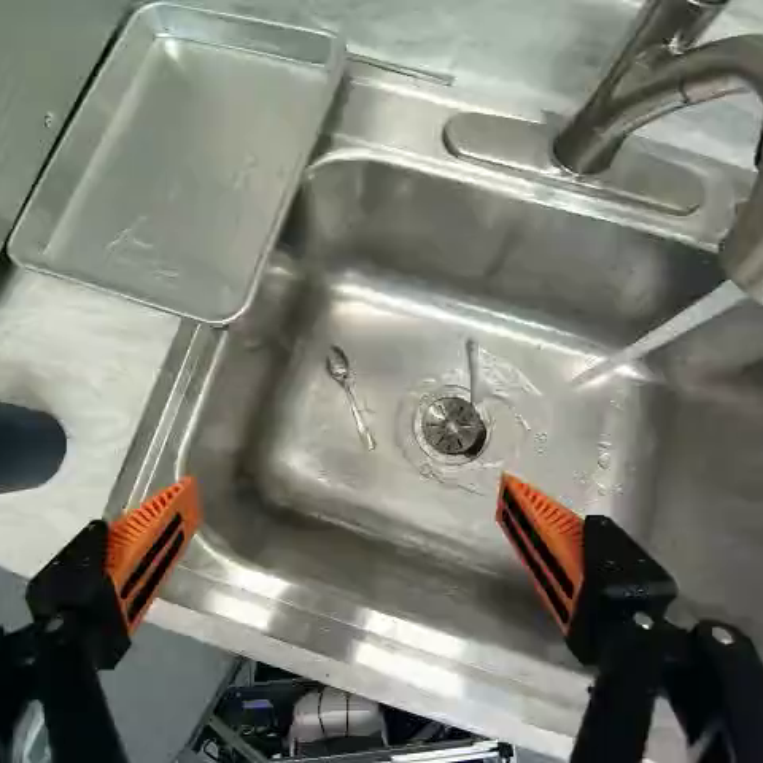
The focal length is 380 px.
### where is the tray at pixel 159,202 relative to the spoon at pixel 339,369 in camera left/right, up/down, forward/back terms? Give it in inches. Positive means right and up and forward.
[-6.9, 6.0, -7.2]

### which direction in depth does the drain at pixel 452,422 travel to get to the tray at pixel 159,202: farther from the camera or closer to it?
closer

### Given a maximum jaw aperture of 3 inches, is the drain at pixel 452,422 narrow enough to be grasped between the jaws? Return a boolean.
False

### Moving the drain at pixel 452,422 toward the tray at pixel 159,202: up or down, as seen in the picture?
up

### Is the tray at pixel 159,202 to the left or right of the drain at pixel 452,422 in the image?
left

